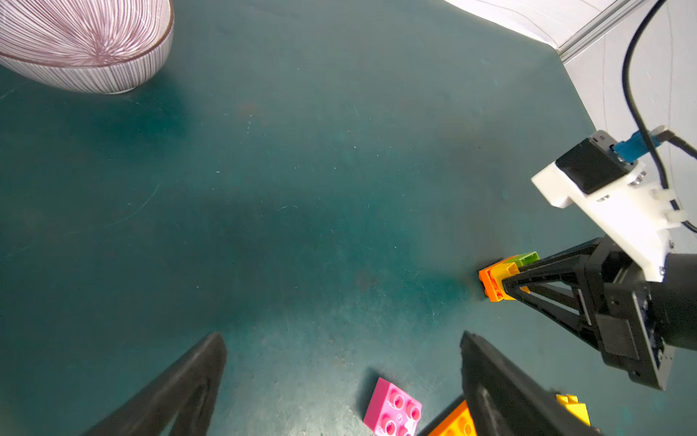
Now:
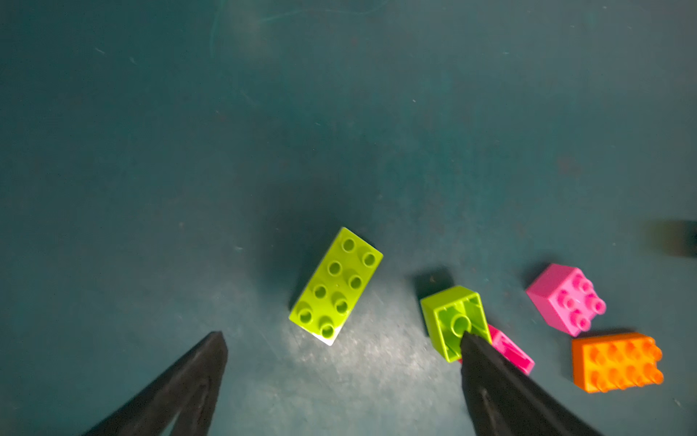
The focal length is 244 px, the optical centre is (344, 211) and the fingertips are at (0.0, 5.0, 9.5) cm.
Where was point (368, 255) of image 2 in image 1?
out of view
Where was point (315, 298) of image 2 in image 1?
out of view
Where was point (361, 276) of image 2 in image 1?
out of view
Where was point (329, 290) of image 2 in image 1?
out of view
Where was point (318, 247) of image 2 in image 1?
out of view
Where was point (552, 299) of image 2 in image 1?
[377, 428]
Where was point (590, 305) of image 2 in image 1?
[409, 413]
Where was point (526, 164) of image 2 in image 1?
[328, 297]
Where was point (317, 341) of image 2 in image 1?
out of view
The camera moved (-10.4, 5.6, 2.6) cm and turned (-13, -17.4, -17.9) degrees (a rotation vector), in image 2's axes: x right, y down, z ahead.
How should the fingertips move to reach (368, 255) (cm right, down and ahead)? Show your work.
Match in image 1: out of view, so can't triangulate
Estimated depth ≈ 15.6 cm
Right of the camera ≈ 1.5 cm
Down from the camera ≈ 2.6 cm
From the fingertips = (right, down, depth) − fingertips = (1.5, 2.6, 15.6) − (0.0, 5.0, 9.5) = (1.5, -2.4, 6.1) cm
If I closed now, would that point be between the fingertips? no
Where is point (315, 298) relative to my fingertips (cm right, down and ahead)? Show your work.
Match in image 1: out of view, so can't triangulate
Estimated depth ≈ 14.8 cm
Right of the camera ≈ -1.8 cm
Down from the camera ≈ 5.0 cm
From the fingertips = (right, down, depth) − fingertips = (-1.8, 5.0, 14.8) − (0.0, 5.0, 9.5) = (-1.8, 0.0, 5.3) cm
If I closed now, would that point be between the fingertips? no
